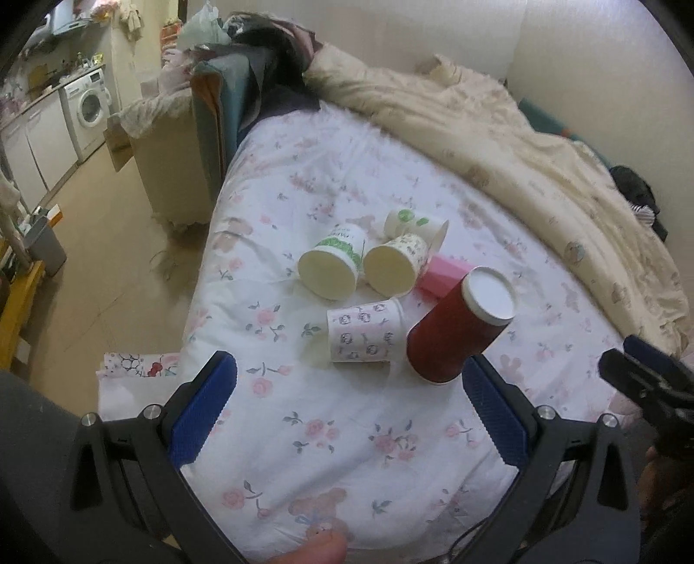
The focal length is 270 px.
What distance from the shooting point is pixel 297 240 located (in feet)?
1.241

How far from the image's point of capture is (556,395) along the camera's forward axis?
10.67 inches

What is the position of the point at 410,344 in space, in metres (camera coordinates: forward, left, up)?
(0.292, -0.070, -0.075)

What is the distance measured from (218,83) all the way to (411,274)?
0.469 meters

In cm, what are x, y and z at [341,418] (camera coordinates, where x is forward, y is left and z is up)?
(23.5, 0.7, -13.6)

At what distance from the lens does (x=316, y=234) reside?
39.5 centimetres

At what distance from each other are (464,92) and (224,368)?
1.429 meters

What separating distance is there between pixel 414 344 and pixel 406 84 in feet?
4.059

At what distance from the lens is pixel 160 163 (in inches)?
25.01

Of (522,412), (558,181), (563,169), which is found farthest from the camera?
(563,169)

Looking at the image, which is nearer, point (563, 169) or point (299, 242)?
point (299, 242)

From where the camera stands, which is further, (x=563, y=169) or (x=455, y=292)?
(x=563, y=169)

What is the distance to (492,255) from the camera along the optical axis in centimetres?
44.8

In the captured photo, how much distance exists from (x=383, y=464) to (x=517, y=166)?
2.334 feet

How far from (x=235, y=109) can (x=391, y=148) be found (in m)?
0.391

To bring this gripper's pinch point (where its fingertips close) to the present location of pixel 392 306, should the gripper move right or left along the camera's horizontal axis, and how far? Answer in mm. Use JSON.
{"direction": "right", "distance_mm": 44}

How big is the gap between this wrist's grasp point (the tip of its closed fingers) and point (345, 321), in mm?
120

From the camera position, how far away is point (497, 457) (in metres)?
0.215

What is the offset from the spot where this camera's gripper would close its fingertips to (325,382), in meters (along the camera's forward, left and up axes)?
(0.126, 0.023, -0.070)

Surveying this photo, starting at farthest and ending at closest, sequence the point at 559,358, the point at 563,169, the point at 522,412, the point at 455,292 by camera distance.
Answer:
the point at 563,169
the point at 559,358
the point at 455,292
the point at 522,412

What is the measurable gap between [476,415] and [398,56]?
1.776 metres

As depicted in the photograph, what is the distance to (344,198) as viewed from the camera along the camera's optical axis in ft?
1.499

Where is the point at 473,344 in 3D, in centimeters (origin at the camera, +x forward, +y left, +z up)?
(22.1, -11.5, -6.1)

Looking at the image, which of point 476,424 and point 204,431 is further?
point 476,424

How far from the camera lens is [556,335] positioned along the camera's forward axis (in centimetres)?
34.2

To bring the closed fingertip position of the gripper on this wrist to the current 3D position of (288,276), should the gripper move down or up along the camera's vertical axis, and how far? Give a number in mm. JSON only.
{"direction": "up", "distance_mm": 38}

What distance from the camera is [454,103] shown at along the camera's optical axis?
93.2 cm
